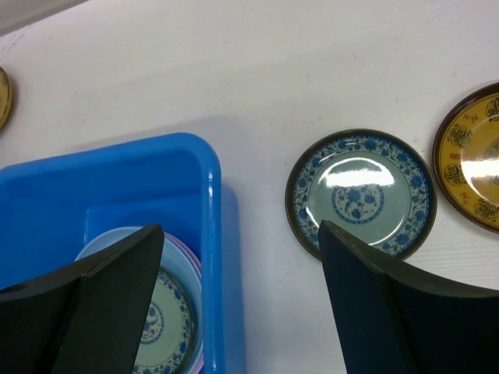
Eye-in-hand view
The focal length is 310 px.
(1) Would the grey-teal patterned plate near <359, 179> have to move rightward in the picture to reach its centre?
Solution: no
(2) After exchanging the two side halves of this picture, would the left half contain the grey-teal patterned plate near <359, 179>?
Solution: yes
